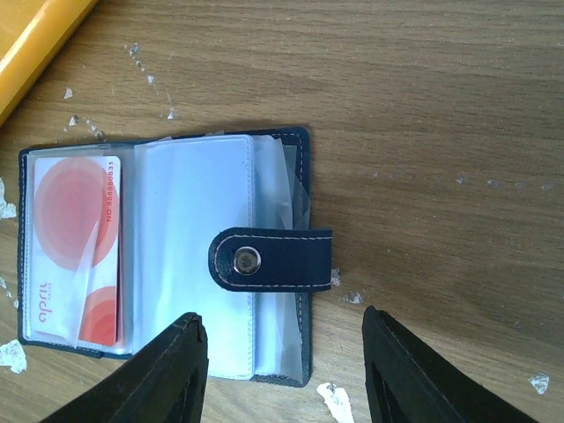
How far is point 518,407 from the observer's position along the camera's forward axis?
0.382 feet

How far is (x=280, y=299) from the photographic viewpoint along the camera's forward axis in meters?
0.13

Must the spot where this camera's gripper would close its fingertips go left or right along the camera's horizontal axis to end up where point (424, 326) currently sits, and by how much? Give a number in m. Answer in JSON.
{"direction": "right", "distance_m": 0.051}

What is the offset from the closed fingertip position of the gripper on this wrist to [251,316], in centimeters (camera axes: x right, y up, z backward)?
(-1.3, -0.7, -3.6)

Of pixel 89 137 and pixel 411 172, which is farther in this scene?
pixel 89 137

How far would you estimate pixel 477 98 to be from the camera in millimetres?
120

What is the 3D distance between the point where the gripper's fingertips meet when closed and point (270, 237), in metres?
0.03

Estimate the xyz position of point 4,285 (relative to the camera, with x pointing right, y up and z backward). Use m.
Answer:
(-0.157, -0.041, -0.193)

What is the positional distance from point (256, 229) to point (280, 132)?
0.144 ft

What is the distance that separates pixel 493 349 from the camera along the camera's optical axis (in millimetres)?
119

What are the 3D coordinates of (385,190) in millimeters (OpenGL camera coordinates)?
(38, 8, -130)

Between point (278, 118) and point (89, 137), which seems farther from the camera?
point (89, 137)

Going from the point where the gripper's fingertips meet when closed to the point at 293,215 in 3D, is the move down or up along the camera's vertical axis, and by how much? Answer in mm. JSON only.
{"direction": "up", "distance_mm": 32}

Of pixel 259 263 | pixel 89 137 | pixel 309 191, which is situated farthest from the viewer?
pixel 89 137

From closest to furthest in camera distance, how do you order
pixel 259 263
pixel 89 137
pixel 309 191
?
1. pixel 259 263
2. pixel 309 191
3. pixel 89 137

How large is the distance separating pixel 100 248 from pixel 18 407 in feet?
0.39

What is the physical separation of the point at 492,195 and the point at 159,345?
0.11m

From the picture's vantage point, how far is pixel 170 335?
0.08 m

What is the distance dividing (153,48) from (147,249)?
0.309ft

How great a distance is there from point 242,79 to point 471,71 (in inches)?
3.47

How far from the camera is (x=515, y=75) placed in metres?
0.12

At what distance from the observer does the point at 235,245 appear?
0.378 ft

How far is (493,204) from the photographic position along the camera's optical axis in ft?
0.39

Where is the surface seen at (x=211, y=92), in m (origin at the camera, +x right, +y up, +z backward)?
(-0.032, 0.053, -0.152)

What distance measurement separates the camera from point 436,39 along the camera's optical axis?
124 millimetres

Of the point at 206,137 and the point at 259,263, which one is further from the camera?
the point at 206,137

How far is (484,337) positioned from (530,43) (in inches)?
4.01
